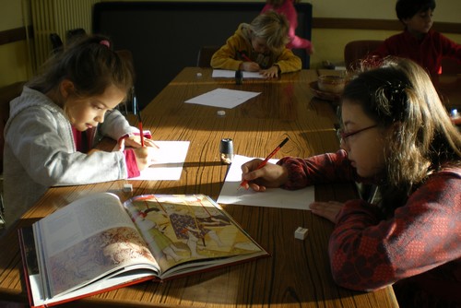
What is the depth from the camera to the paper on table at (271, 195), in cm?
121.7
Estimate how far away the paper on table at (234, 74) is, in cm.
266.6
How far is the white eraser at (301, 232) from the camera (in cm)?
101.8
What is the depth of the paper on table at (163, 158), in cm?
143.8
